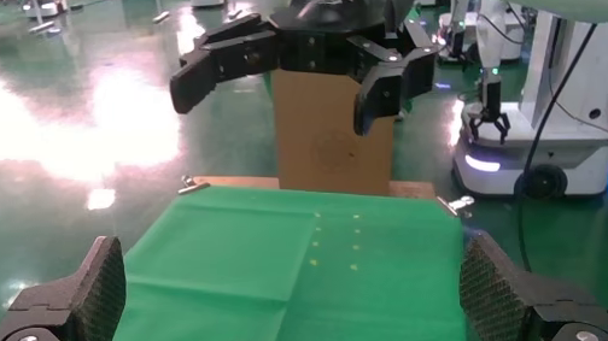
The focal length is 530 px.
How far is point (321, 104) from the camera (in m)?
1.868
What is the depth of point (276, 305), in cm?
84.9
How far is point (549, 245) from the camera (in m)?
2.094
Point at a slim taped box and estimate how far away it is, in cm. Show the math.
Pixel: (333, 160)
Edges: (275, 129), (392, 137)
Size in the image = √((392 - 275)² + (137 - 129)²) = 117 px
Actual size ≈ 42.8 cm
Depth = focal length · actual size / size in the image = 530 · 42.8 / 117 = 193.9 cm
